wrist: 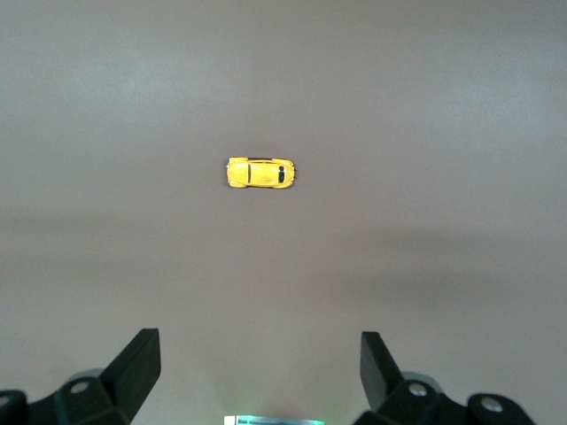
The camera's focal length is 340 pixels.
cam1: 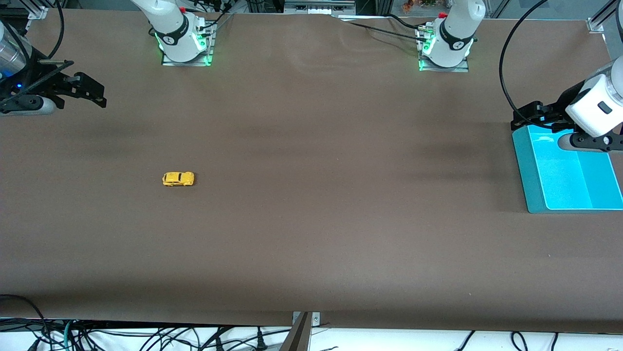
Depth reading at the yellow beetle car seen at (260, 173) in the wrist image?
roughly 0.522 meters
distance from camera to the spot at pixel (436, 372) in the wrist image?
roughly 0.631 meters
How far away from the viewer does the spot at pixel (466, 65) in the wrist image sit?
roughly 0.515 meters
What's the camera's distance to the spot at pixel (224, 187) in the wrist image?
roughly 0.563 meters
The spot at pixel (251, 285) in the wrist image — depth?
roughly 0.600 meters
